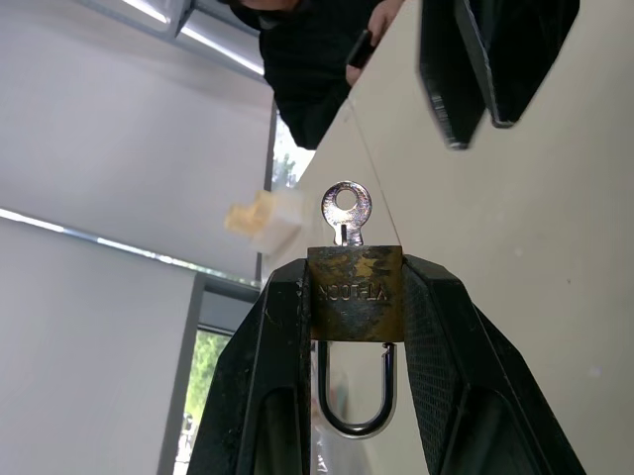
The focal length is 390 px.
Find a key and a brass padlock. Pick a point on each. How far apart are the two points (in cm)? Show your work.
Key: at (347, 211), depth ≈ 11.0 cm
Brass padlock: at (353, 292), depth ≈ 9.4 cm
Difference in the image plane ≈ 2.1 cm
Depth difference = 11.0 - 9.4 = 1.6 cm
Distance = √(difference in the image plane² + depth difference²) = √(2.1² + 1.6²) = 2.6 cm
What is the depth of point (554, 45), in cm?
8.4
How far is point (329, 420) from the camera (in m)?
0.099
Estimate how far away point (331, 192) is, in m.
0.110
